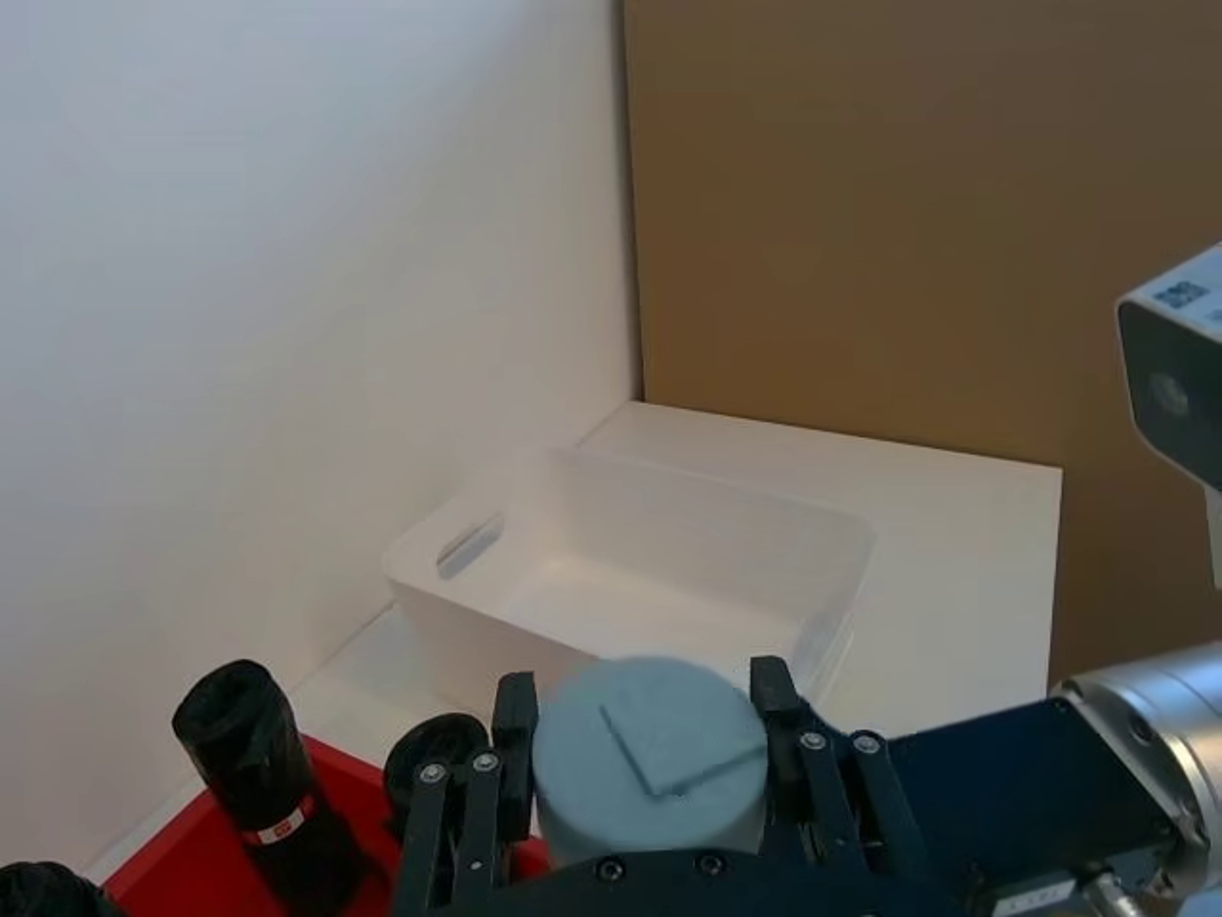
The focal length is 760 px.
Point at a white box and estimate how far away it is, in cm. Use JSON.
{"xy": [569, 558], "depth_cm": 66.1}
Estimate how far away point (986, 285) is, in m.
0.709
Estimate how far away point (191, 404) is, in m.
0.458
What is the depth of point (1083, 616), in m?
0.805
